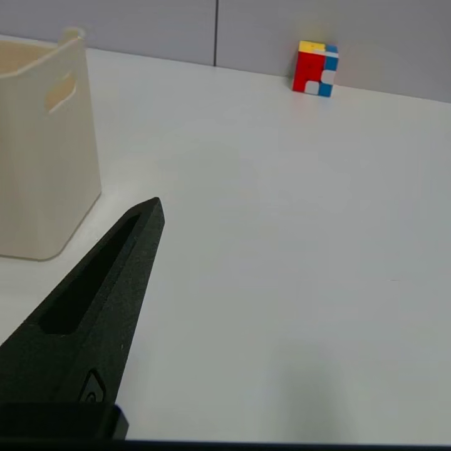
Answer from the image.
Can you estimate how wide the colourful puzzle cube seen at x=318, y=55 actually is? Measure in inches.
That'd be about 2.2 in.
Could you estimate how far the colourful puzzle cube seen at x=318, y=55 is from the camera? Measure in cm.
The camera is 55.2 cm from the colourful puzzle cube seen at x=318, y=55.
